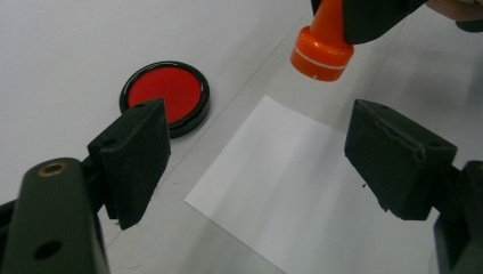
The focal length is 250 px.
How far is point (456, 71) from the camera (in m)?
0.23
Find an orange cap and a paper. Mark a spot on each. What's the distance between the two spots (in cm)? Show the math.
Orange cap: pixel (322, 53), depth ≈ 10.5 cm
Paper: pixel (280, 191), depth ≈ 16.9 cm
Gap in the image plane ≈ 7.3 cm
Depth gap = 16.9 - 10.5 = 6.4 cm
Total distance = √(gap in the image plane² + depth gap²) = √(7.3² + 6.4²) = 9.7 cm
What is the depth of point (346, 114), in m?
0.20
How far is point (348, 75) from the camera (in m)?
0.22
